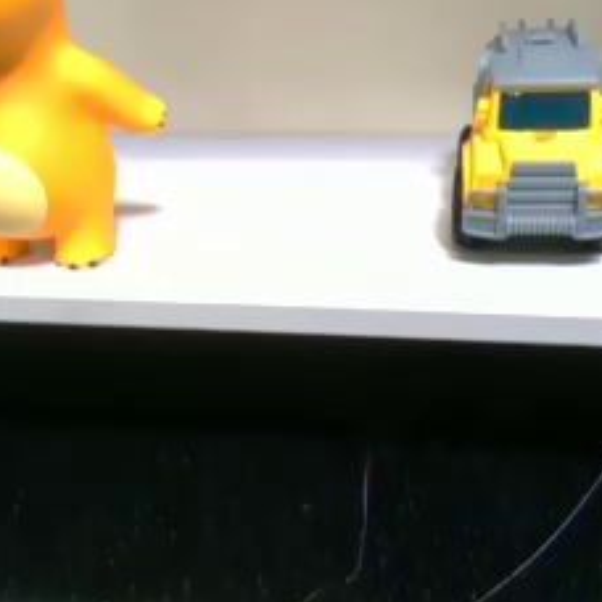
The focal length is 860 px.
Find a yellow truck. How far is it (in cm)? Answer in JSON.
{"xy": [539, 141], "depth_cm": 30.9}
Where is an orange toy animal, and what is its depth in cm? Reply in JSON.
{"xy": [11, 93], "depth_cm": 30.4}
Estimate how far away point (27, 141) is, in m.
0.31
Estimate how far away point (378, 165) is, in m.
0.42
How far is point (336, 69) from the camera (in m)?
0.45
